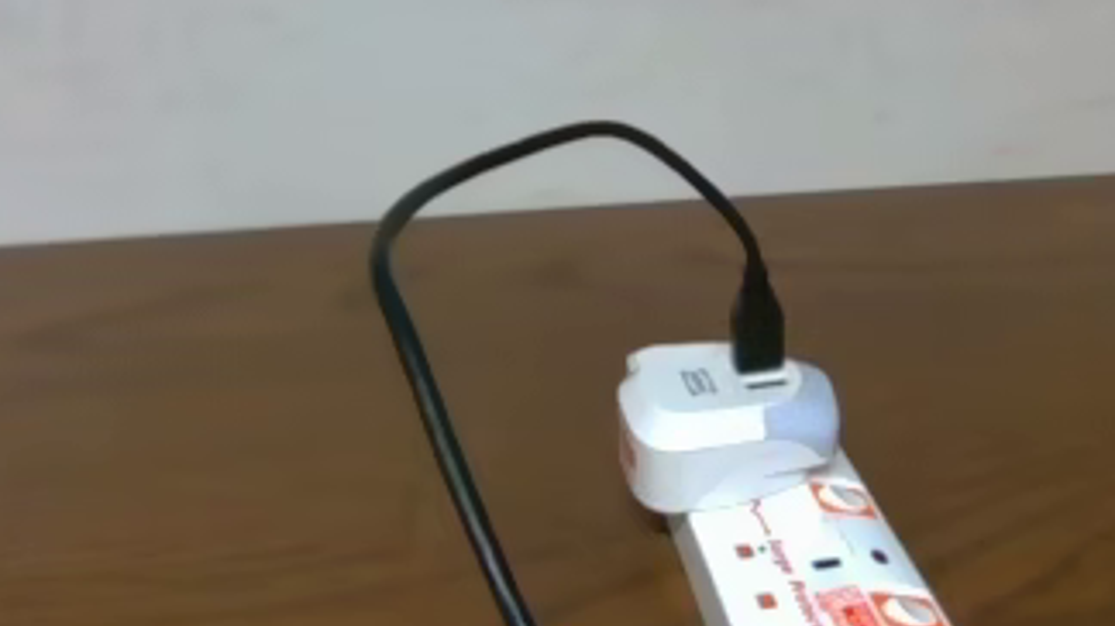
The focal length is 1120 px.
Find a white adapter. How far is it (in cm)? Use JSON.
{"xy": [727, 435], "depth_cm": 34.9}
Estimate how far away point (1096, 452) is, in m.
0.432
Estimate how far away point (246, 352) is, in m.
0.483
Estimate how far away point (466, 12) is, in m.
0.561
